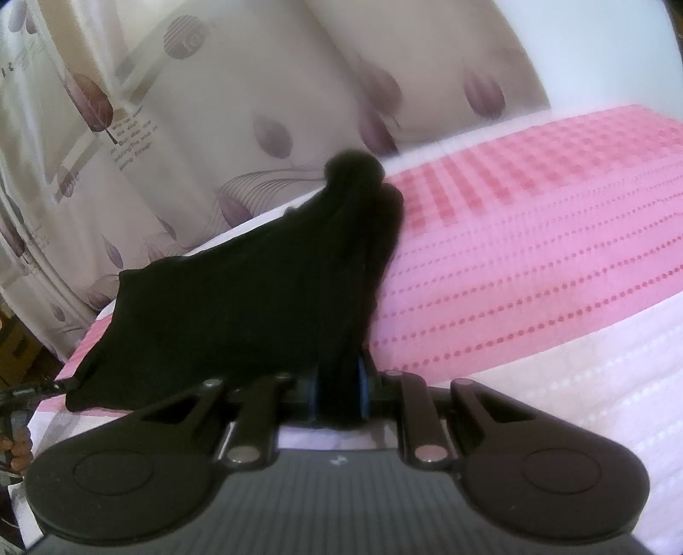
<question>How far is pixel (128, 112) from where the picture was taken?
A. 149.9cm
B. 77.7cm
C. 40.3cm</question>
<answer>C</answer>
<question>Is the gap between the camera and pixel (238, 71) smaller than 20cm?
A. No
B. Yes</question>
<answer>A</answer>
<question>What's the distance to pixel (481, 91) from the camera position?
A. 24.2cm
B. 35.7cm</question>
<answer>B</answer>
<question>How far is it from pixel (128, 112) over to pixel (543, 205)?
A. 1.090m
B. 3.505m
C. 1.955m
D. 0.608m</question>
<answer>D</answer>
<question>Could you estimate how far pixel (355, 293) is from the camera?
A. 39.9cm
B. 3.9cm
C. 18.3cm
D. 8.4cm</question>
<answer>C</answer>
